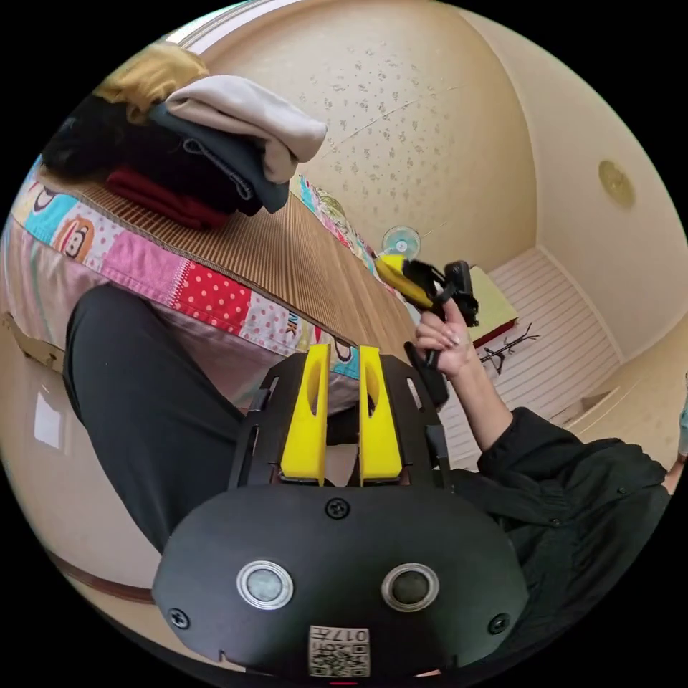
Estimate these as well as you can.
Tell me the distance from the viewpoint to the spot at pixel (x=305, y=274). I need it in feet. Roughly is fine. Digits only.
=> 2
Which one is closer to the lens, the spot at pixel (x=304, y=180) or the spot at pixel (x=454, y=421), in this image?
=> spot at pixel (x=304, y=180)
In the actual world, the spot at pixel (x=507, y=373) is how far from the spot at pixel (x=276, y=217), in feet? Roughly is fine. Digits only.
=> 12
